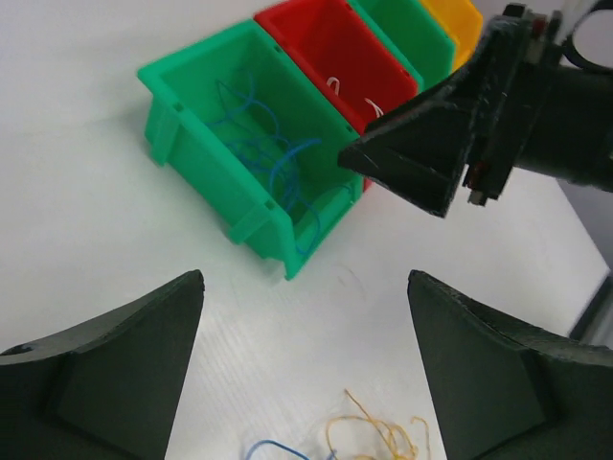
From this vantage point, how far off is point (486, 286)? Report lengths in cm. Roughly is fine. 46 centimetres
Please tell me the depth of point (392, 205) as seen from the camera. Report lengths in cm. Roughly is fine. 43 centimetres
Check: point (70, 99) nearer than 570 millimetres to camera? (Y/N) Y
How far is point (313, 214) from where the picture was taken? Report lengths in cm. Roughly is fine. 32 centimetres
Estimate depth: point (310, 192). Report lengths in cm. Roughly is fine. 37 centimetres
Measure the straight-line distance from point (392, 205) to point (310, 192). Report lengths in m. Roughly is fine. 0.11 metres
